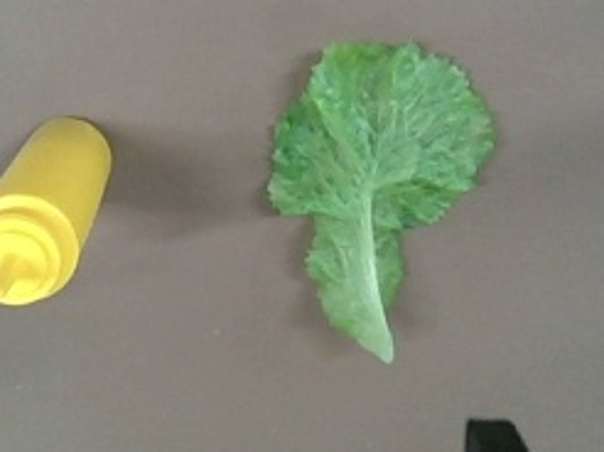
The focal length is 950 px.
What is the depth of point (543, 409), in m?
0.57
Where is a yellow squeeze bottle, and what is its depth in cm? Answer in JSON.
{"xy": [30, 227], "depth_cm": 37.2}
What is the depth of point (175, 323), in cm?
55.2
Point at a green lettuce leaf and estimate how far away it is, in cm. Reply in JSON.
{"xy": [384, 141], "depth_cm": 50.8}
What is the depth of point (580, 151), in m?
0.53
